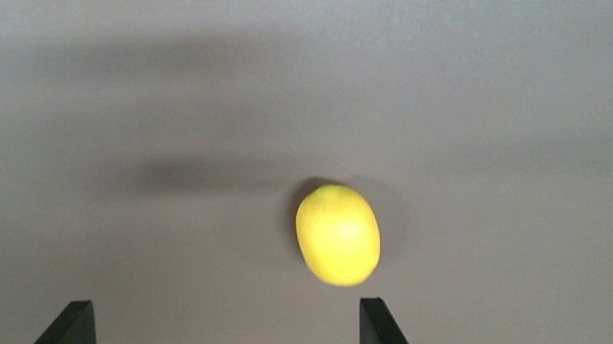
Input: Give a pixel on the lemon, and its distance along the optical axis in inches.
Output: (338, 236), 12.5 inches
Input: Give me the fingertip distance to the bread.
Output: I don't see the bread anywhere in the frame.
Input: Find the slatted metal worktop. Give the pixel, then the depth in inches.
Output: I can't find the slatted metal worktop in this picture.
